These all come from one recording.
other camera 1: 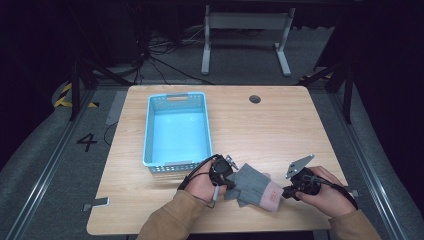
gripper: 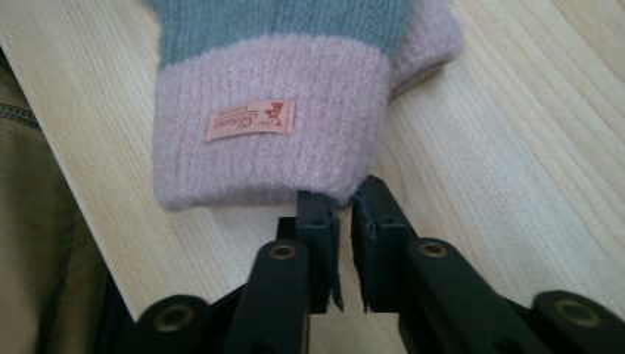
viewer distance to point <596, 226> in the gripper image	12.0 cm
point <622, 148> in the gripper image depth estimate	12.1 cm
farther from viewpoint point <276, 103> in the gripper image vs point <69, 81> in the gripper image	point <69, 81> in the gripper image
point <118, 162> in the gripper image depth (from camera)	13.9 cm
